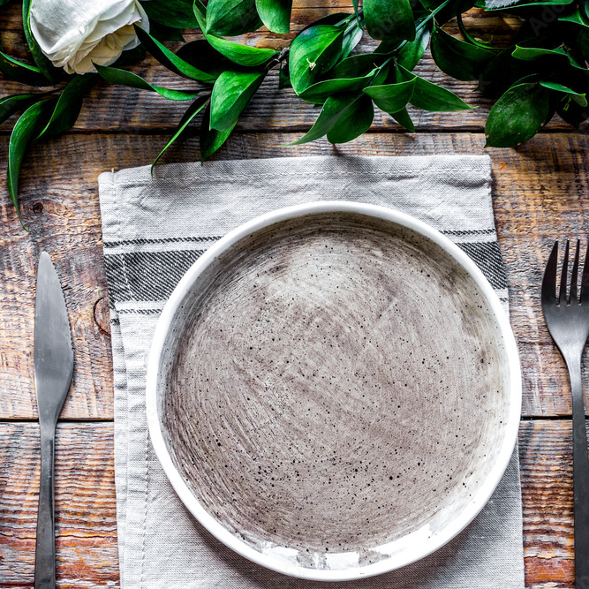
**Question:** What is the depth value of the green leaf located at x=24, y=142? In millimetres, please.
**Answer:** 457 millimetres.

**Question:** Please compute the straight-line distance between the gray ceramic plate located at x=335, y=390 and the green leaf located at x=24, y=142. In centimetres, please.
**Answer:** 22.0 centimetres.

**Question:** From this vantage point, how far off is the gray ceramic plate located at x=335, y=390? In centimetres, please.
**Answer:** 44.7 centimetres.

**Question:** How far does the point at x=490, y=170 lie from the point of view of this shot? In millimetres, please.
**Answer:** 465 millimetres.

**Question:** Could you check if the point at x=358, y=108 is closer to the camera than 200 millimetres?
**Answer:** No.

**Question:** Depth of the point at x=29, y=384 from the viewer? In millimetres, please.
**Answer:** 466 millimetres.

